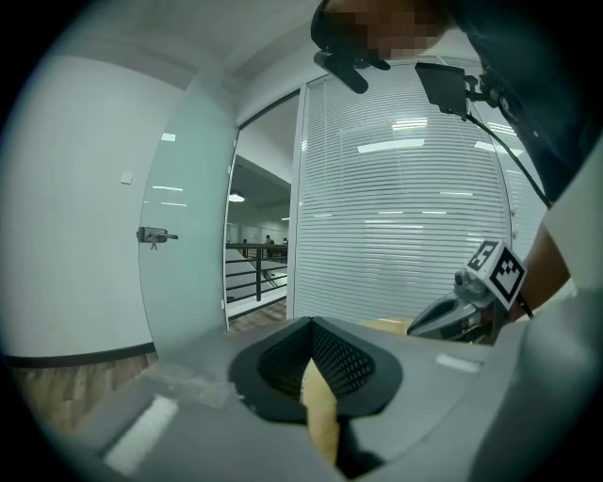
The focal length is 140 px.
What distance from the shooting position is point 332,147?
2.325 feet

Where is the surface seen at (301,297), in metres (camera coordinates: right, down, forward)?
(-0.009, 0.313, 0.767)

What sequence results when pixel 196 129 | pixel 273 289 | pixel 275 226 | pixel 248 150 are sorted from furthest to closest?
pixel 275 226 → pixel 273 289 → pixel 248 150 → pixel 196 129

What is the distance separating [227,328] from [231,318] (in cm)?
22.1

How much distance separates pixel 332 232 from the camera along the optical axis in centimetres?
70.1

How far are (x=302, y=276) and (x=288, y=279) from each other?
9.3 cm

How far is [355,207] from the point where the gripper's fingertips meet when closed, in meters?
0.630

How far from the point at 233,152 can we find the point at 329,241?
1.383m

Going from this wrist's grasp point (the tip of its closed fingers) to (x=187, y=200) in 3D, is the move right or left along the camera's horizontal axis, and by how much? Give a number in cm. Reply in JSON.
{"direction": "left", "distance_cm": 74.3}

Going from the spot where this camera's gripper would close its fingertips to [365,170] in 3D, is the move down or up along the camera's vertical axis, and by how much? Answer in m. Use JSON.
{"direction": "up", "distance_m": 0.407}

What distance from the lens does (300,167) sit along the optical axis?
79.7 centimetres

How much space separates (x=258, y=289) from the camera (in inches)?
78.35

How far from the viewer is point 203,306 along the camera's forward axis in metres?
0.917

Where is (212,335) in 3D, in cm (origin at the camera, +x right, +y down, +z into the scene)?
(-78.6, 81.4, 98.3)

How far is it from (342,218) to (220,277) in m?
1.188

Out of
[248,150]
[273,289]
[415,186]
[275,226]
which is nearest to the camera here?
[415,186]

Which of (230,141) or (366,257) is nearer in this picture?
(366,257)

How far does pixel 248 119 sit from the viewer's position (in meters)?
1.160

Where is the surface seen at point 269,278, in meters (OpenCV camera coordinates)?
(-0.542, 0.593, 2.279)

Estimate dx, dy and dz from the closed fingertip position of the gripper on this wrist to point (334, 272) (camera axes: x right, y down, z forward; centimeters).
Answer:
(15.2, 9.6, 57.6)

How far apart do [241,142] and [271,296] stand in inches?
89.56

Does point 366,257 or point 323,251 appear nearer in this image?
point 366,257

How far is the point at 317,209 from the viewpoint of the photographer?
74.4cm

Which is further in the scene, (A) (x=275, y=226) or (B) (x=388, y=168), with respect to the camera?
(A) (x=275, y=226)

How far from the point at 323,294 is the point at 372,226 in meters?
0.414

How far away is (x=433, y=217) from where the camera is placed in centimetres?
46.7

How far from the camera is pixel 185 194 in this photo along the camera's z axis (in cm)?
71.1
